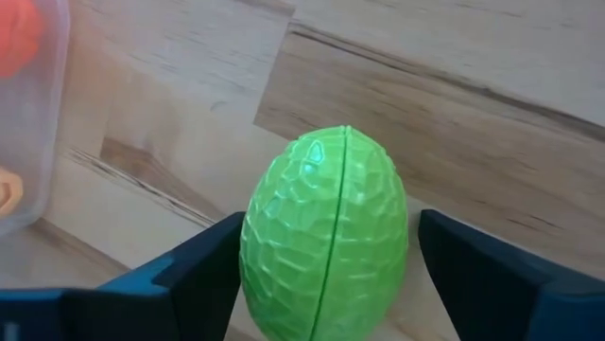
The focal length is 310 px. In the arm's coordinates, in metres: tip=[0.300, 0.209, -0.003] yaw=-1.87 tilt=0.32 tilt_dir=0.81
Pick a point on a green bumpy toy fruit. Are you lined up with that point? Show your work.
Green bumpy toy fruit: at (325, 232)
Spot straight below the gripper: (335, 223)
Error right in the image ≈ 0.005 m (measured in the arm's xy plane; from this camera angle, the point appears left of the landing spot)
Error up in the image ≈ 0.012 m (measured in the arm's xy plane; from this camera angle, the point appears below the landing spot)
Image right, in the arm's axes = (cos(yaw), sin(yaw)) = (cos(-1.87), sin(-1.87)) = (-0.295, -0.956)
Image up, in the arm's axes = (-sin(yaw), cos(yaw)) = (0.956, -0.295)
Move = error right * image right + error up * image up = 0.005 * (-0.295, -0.956) + 0.012 * (0.956, -0.295) = (0.010, -0.008) m
Goal = tip + move = (0.300, 0.209) + (0.010, -0.008) = (0.310, 0.201) m
Distance to move = sqrt(0.010^2 + (-0.008)^2) = 0.013 m
Lined up (within 0.02 m)? 0.013 < 0.02, so yes
